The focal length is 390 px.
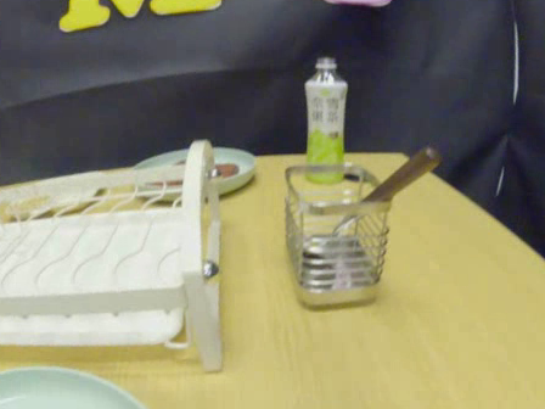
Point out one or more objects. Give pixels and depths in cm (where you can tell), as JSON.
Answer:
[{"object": "green-labelled bottle", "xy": [325, 123], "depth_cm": 53.9}, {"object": "spoon", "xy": [392, 181], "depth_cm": 24.7}, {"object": "wooden table", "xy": [487, 360], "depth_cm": 23.6}, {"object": "white dish rack", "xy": [37, 272], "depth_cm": 35.5}, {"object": "wire basket", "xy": [338, 251]}]

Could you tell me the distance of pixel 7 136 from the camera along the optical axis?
29.04 inches

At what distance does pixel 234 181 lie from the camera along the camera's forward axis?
55.1cm

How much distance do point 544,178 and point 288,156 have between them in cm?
58.0

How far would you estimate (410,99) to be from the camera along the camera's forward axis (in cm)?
81.4

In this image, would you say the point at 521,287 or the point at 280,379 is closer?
the point at 280,379

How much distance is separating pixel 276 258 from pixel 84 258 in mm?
205

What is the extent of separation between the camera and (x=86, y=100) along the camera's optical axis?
2.448 ft

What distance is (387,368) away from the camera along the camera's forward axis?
23.9cm

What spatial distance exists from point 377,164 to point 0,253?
0.623m

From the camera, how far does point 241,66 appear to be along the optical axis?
2.504ft

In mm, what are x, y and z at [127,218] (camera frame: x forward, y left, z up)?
(458, 177, -15)

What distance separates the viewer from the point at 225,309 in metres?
0.311

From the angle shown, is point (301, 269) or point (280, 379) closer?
point (280, 379)

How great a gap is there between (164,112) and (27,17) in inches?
17.35

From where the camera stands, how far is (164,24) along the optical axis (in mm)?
715

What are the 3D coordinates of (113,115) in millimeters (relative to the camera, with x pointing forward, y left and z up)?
(767, 330, 230)

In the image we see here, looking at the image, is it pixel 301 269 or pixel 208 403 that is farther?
pixel 301 269
